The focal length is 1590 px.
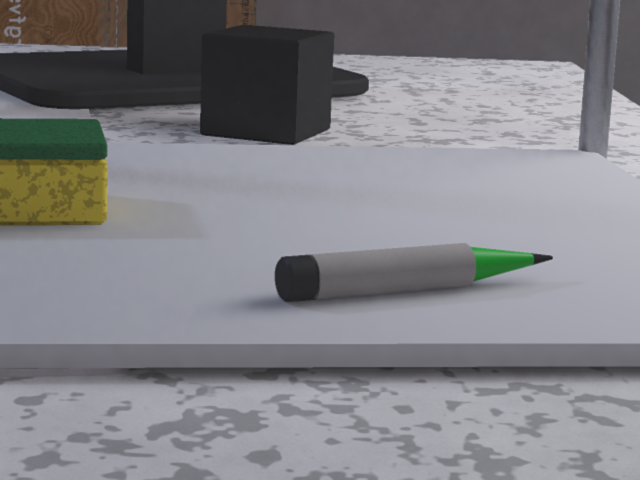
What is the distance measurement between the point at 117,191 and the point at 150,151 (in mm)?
89

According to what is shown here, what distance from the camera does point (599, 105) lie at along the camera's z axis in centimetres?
76.9

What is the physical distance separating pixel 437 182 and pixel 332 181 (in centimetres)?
4.6

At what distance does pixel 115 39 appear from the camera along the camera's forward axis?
7.080 feet

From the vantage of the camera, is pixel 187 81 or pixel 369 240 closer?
pixel 369 240

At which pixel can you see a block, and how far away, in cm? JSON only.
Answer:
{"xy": [266, 83], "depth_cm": 81.2}

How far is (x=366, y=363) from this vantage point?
0.461 metres

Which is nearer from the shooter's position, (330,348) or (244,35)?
(330,348)

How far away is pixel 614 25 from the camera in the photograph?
76.1 centimetres

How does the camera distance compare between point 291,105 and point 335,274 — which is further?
point 291,105

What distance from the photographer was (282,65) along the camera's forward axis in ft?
2.647

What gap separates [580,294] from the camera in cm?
52.0

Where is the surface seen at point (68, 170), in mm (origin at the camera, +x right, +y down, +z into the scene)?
(-92, -25, 579)

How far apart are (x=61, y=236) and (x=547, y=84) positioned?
0.569 meters

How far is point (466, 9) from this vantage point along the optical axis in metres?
4.391

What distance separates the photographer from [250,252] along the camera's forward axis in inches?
21.95

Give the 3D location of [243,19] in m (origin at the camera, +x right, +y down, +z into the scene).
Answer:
(-0.162, -0.468, 3.371)

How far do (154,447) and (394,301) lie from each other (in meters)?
0.127
